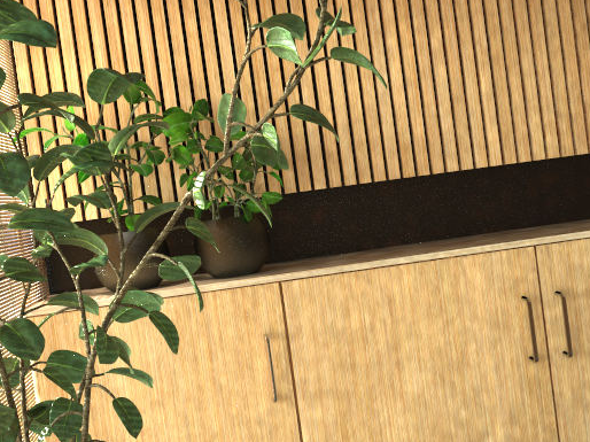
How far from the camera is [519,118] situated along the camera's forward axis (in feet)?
17.9

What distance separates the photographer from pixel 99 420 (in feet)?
15.5

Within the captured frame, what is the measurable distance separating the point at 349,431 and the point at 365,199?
137cm

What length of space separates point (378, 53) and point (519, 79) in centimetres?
78

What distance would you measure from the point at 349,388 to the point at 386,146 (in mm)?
1350

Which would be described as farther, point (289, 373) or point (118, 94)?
point (289, 373)

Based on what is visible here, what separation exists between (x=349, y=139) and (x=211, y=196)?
2.83ft

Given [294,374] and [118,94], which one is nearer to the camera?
[118,94]

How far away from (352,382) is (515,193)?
1.58 meters

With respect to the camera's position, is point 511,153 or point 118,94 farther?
point 511,153

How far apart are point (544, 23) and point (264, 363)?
240 centimetres

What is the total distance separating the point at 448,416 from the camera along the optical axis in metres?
4.84

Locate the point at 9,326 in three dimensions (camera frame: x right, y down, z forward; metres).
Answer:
(-0.70, 0.26, 2.52)

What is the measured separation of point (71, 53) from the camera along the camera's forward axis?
17.3ft

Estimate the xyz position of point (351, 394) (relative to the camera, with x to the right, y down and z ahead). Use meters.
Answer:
(0.27, 0.82, 4.81)

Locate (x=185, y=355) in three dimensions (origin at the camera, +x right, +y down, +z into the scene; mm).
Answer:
(-508, 624, 4748)

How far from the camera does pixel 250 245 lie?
4904mm

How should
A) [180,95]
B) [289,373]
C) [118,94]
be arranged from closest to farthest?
[118,94], [289,373], [180,95]

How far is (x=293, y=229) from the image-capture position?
18.3ft

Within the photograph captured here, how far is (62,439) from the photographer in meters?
2.93

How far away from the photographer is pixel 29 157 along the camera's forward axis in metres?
3.82

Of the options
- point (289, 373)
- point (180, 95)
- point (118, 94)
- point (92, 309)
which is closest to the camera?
point (118, 94)

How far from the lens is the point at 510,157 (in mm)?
5450
